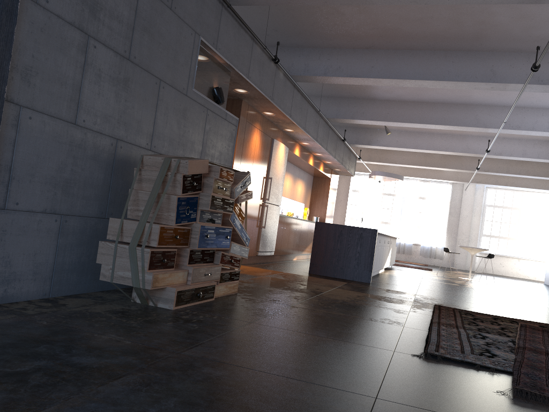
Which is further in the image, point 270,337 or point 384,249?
point 384,249

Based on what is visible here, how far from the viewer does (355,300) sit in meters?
5.80

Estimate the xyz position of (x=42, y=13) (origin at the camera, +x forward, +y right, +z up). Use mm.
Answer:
(3226, -1714, 1377)

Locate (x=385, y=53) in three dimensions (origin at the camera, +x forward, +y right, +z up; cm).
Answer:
(799, 153, 273)

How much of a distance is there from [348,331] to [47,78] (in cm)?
294

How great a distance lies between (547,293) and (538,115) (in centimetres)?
491

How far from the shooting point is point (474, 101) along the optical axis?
10.1 metres

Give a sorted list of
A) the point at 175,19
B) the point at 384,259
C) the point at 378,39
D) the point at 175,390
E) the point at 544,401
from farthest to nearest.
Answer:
the point at 384,259 > the point at 378,39 > the point at 175,19 > the point at 544,401 > the point at 175,390

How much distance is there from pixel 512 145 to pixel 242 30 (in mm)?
9246

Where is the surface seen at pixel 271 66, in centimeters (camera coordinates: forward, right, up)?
(730, -37, 230)

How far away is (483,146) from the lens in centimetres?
1293

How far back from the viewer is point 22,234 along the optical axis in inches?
130

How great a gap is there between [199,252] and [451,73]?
543 centimetres

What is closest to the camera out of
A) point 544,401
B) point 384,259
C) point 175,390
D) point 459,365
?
point 175,390

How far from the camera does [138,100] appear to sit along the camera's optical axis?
170 inches

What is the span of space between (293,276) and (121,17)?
4809 millimetres

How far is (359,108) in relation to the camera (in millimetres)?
10997

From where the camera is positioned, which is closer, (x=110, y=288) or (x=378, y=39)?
(x=110, y=288)

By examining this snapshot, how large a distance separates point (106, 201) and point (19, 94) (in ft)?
3.90

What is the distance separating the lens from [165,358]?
2503 millimetres

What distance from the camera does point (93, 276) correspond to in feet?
13.2

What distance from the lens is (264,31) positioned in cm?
793

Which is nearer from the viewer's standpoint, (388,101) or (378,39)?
(378,39)
